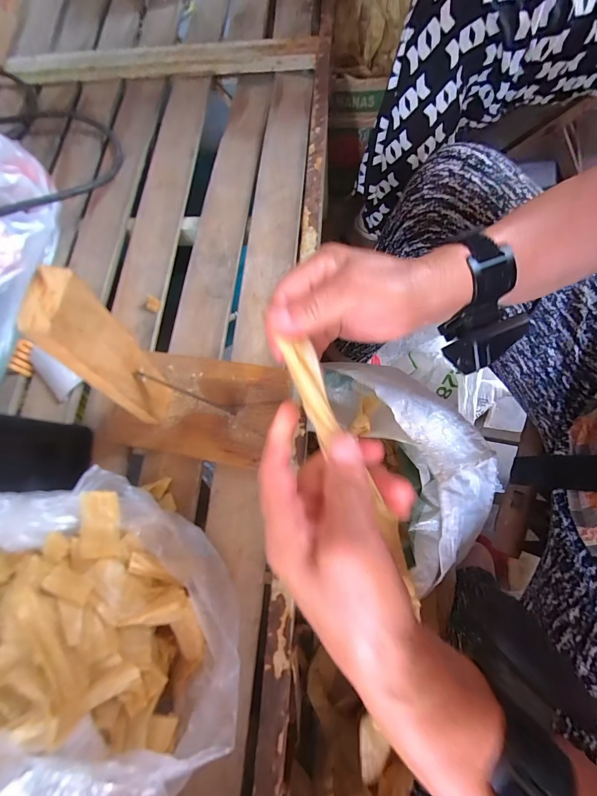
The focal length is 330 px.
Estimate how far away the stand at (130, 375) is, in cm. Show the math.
Edges: (19, 318), (267, 434)
Actual size ~ 21.1 cm
Size in the image = sqrt((267 - 19)**2 + (434 - 318)**2) = 274 px
Depth = focal length * actual size / size in the image = 330 * 21.1 / 274 = 25.4 cm
